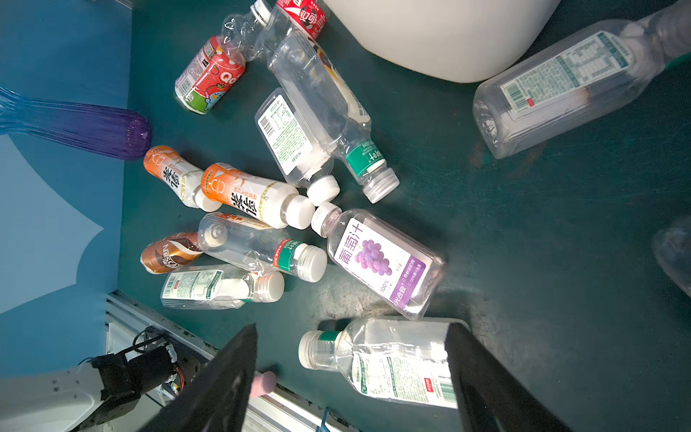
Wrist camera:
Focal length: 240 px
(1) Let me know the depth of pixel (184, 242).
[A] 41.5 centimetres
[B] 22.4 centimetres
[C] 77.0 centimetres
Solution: A
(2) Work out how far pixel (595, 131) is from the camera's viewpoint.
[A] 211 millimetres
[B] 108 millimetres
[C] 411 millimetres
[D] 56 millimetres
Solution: A
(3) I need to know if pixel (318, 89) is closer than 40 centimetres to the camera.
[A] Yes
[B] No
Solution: A
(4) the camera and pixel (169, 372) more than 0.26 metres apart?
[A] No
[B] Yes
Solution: B
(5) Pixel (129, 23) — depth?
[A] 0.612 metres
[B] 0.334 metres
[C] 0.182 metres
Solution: A
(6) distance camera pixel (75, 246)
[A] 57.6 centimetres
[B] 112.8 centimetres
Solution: A
